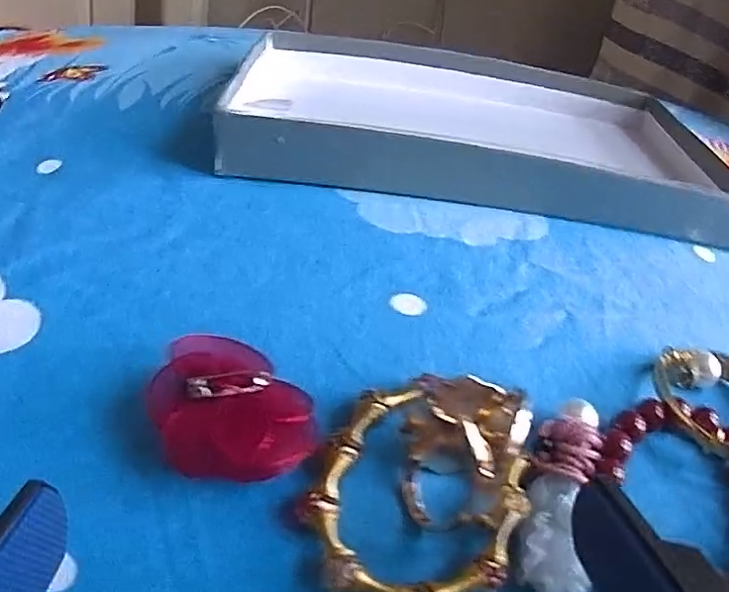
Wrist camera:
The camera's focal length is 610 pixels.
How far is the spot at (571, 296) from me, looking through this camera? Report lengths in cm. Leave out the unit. 24.6
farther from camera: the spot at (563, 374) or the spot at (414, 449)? spot at (563, 374)
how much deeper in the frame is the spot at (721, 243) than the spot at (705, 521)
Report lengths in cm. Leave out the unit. 14.0
